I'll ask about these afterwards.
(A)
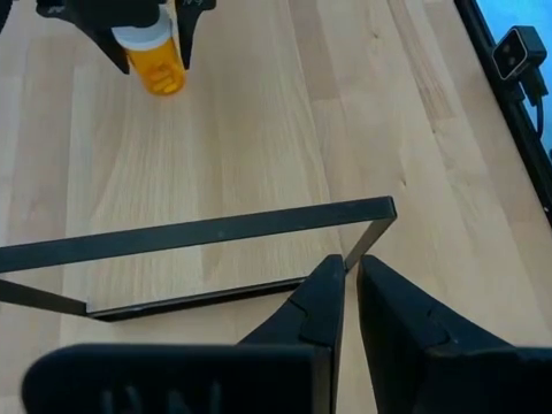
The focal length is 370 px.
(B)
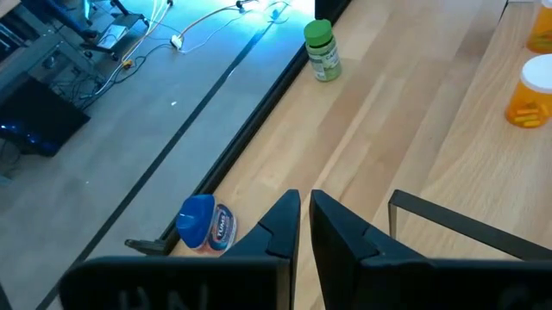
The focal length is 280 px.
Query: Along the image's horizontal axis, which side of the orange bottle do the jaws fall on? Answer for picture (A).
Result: right
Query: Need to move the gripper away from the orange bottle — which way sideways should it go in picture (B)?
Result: left
